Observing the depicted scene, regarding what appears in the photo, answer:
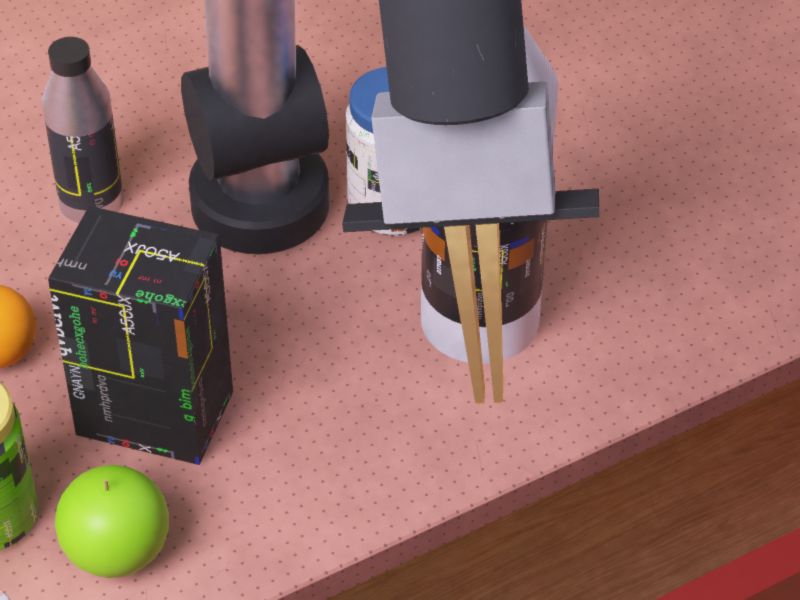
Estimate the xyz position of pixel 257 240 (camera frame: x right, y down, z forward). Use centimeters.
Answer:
(-10.8, -4.5, 156.0)

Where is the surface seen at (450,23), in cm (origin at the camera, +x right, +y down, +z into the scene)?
(2.4, -13.3, 99.8)

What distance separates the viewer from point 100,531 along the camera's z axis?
1.328 metres

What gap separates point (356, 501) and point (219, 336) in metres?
0.147

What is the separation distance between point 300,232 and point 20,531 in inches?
13.00

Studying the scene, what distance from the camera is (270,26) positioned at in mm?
1433

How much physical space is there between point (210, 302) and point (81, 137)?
0.737 feet

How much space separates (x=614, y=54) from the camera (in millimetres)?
1735

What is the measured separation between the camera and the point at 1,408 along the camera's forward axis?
1322 millimetres

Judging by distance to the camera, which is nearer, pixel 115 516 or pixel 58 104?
pixel 115 516

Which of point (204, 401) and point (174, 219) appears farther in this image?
point (174, 219)

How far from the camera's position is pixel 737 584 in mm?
945

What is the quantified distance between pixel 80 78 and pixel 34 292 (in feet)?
0.547

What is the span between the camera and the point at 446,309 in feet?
4.833

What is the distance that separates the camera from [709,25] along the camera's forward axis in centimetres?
176.1

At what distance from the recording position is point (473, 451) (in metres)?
1.449

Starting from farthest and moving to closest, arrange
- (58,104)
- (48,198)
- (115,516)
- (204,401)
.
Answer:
(48,198) > (58,104) > (204,401) > (115,516)
